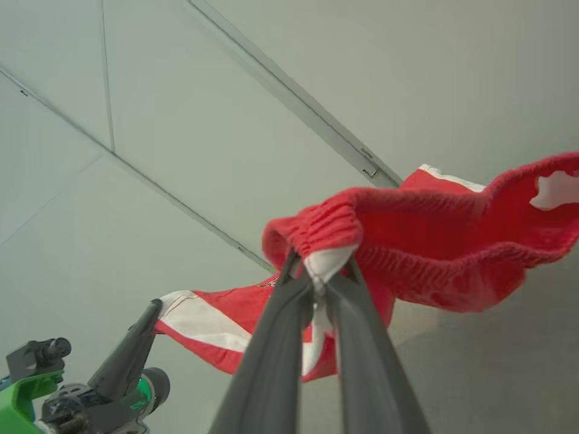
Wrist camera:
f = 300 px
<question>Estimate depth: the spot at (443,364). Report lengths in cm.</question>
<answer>32.8 centimeters</answer>
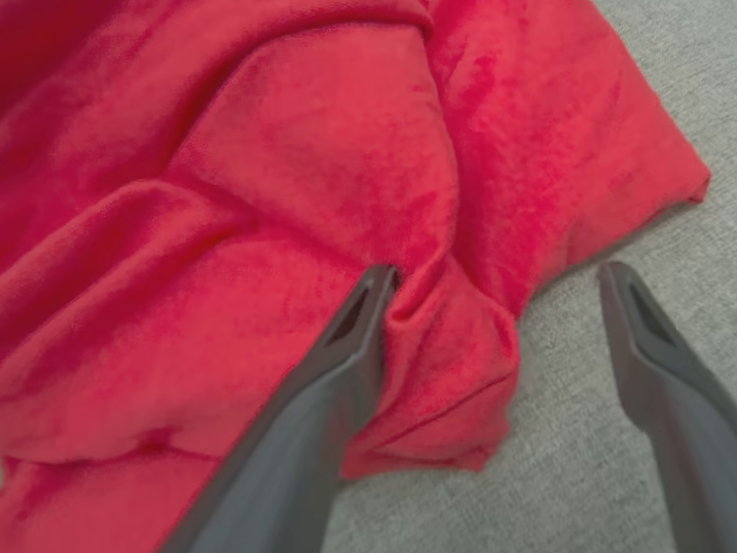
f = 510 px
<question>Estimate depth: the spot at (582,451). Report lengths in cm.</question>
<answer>9.8 centimeters</answer>
